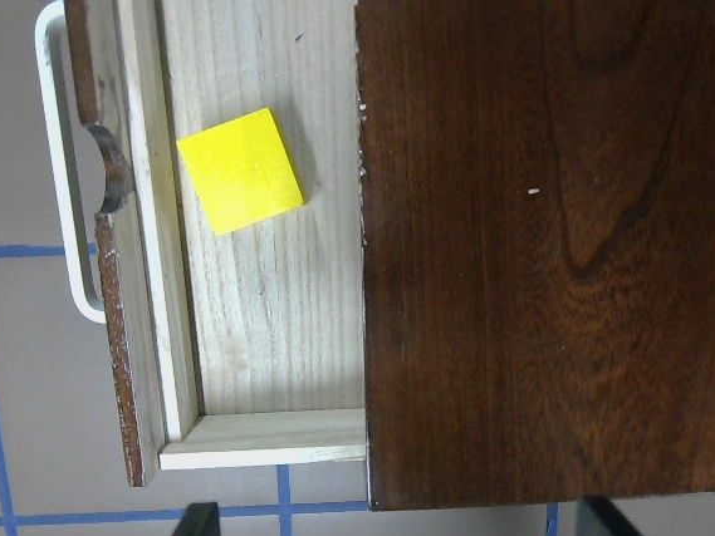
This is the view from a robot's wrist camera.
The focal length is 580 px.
Estimate the block's real width, not how big it looks in the image. Roughly is fine. -> ~0.05m
Nearer to camera: the pulled-out drawer, or the block? -> The block
Find the real distance, not the image one, between the pulled-out drawer at column 273, row 329 and the block at column 241, row 171. Roughly is fine. -> ~0.11m
